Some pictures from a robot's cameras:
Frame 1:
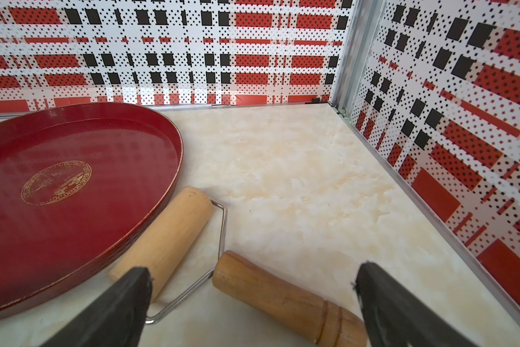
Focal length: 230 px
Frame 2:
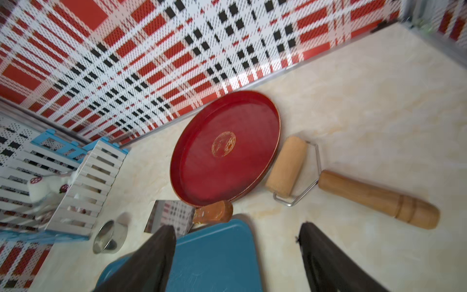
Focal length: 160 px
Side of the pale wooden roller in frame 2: right.
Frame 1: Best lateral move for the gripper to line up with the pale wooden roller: left.
